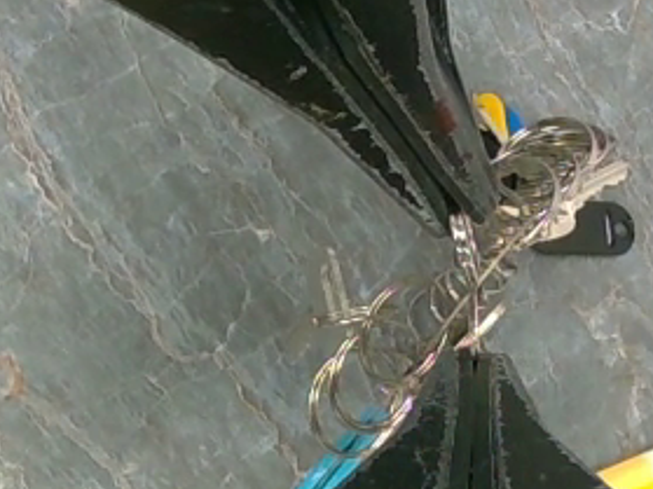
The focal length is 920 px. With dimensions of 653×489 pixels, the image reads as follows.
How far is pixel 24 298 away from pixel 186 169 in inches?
2.46

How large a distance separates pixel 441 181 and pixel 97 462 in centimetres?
19.6

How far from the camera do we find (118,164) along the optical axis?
1.002 feet

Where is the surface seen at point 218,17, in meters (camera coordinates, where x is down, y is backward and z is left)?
(-0.027, -0.111, 0.012)

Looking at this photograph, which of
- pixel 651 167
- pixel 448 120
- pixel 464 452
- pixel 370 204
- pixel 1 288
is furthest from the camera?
pixel 651 167

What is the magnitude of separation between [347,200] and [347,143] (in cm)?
18.9

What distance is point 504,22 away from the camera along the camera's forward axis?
341 millimetres

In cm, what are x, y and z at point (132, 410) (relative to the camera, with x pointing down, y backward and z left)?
(5.3, -30.5, 6.0)

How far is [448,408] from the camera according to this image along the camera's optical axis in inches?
4.60

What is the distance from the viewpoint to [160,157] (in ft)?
1.012

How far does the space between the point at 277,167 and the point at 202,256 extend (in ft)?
0.127

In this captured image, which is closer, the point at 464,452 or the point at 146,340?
the point at 464,452

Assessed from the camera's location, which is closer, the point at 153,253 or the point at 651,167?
the point at 153,253

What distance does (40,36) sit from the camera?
11.83 inches

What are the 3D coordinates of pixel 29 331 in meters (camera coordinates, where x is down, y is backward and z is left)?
(0.026, -0.298, 0.089)

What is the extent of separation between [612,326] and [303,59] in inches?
10.41

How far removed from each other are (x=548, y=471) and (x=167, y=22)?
0.067 m

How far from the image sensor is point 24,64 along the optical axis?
299mm

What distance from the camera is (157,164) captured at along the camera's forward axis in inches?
12.14

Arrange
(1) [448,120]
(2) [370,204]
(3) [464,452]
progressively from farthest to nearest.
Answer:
(2) [370,204], (1) [448,120], (3) [464,452]

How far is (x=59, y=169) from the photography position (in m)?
0.301

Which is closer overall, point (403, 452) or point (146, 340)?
point (403, 452)

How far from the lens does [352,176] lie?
1.063ft
